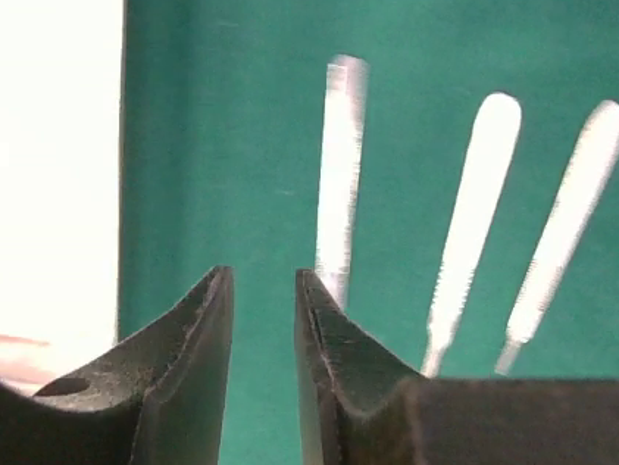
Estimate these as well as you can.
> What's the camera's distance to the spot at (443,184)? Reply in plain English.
Seen from the camera, the spot at (443,184) lies at a depth of 22.9 centimeters.
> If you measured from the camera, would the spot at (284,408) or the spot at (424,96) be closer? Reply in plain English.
Comparing the spot at (284,408) with the spot at (424,96), the nearer to the camera is the spot at (424,96).
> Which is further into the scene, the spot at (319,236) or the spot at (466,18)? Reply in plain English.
As for the spot at (319,236) and the spot at (466,18), the farther away is the spot at (319,236).
